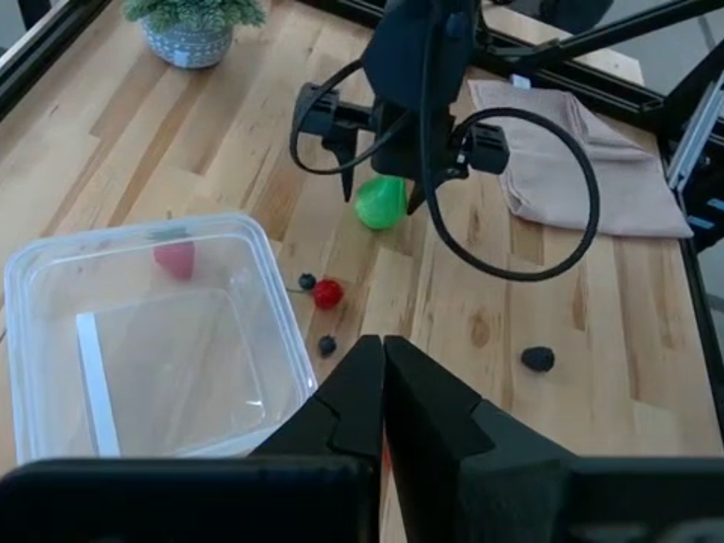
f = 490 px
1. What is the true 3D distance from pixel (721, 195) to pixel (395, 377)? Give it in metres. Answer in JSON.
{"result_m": 0.959}
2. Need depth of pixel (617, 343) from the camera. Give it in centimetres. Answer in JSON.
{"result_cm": 51.0}
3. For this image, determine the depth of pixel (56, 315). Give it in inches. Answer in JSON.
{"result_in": 14.2}
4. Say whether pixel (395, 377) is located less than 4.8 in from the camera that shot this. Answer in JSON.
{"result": true}
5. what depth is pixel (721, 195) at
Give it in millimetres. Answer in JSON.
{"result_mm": 825}
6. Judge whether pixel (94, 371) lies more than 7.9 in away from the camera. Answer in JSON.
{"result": true}
